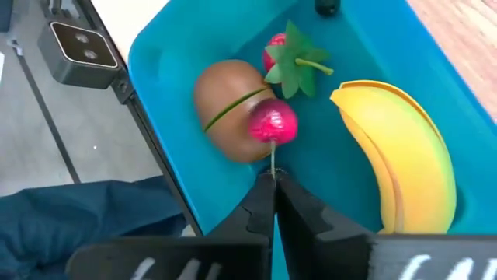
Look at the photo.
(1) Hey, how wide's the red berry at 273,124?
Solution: ~2.3 cm
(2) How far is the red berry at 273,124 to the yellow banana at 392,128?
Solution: ~5.8 cm
